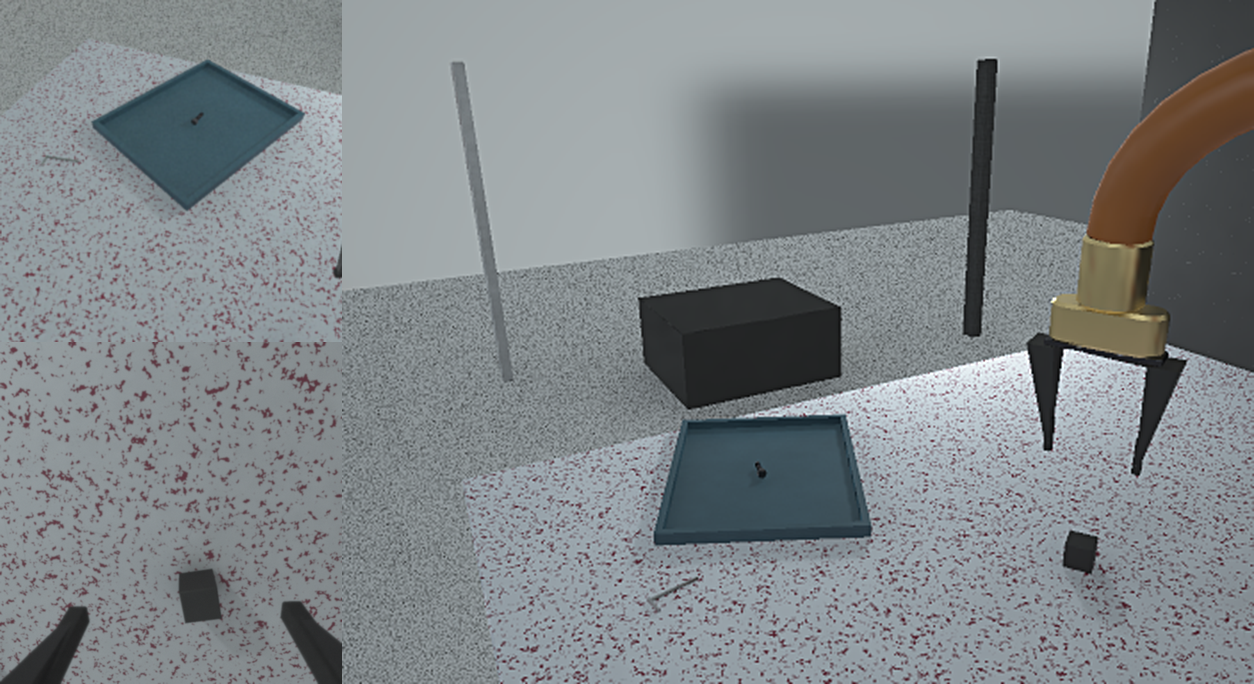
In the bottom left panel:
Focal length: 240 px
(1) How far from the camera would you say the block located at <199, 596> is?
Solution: 15.3 centimeters
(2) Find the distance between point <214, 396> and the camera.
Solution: 14.3 centimeters
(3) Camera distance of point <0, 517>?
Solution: 16.9 centimeters
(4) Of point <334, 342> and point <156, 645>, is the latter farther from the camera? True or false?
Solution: true
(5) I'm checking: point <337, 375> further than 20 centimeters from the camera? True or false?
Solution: false
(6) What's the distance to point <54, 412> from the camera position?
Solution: 14.9 centimeters
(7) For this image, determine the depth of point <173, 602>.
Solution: 18.4 centimeters
